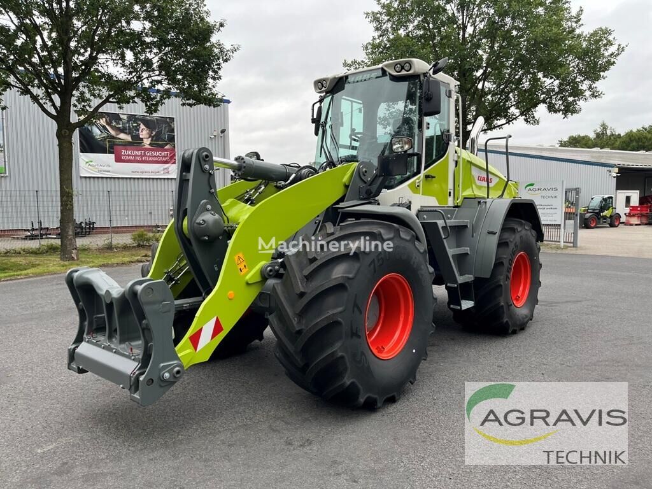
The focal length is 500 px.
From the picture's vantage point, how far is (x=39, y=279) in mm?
10188

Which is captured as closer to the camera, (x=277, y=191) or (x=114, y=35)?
(x=277, y=191)

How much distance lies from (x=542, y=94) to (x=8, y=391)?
17667 millimetres

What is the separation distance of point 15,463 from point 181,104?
11.9m

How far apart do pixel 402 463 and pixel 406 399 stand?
3.15 feet

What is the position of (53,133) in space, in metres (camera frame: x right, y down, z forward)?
(-11.73, -4.78, 21.66)

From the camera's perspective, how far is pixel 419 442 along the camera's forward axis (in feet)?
10.5

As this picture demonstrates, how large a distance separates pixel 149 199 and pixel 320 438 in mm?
19506

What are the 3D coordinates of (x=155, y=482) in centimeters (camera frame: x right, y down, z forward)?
(-93, 129, 273)

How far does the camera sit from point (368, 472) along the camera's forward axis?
2.83 metres

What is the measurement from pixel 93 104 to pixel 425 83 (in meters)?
19.8

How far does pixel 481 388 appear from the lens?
4109 millimetres

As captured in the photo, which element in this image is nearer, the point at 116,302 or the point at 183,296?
the point at 116,302

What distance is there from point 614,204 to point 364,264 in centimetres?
3164

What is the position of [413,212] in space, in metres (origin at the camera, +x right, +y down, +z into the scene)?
(0.85, -0.31, 4.89)

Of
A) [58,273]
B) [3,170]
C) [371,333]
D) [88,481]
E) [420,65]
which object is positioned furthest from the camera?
[3,170]

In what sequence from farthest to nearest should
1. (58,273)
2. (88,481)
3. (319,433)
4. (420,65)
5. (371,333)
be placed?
(58,273), (420,65), (371,333), (319,433), (88,481)

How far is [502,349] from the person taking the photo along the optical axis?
518cm

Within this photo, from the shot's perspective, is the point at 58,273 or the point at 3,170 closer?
the point at 58,273

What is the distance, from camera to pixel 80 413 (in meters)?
3.64

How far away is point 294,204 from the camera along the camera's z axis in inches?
147

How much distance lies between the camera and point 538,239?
261 inches

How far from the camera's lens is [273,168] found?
4164 millimetres
